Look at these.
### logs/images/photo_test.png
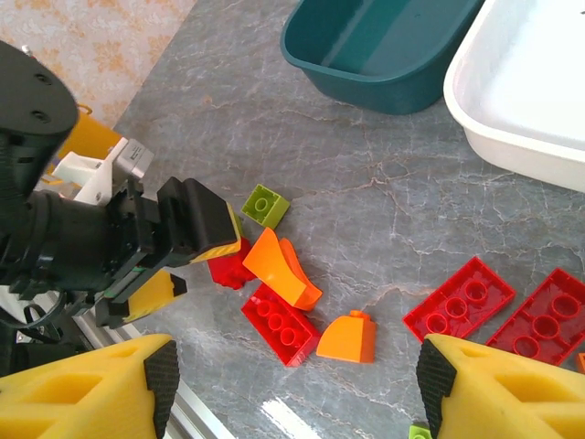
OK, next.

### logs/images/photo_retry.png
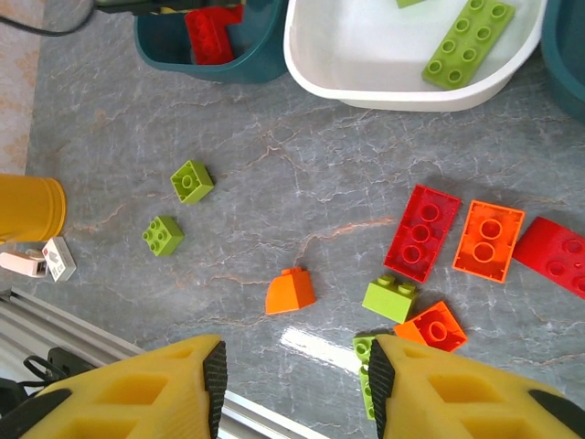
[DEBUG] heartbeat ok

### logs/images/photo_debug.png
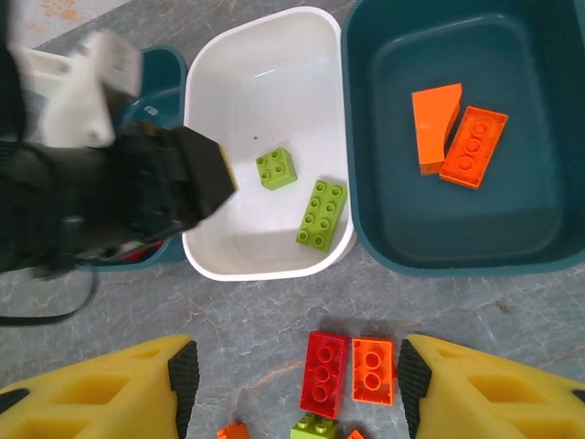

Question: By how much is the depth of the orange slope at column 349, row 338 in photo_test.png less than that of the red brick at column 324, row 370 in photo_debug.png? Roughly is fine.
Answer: 63 millimetres

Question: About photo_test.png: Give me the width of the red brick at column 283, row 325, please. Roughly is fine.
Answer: 34 millimetres

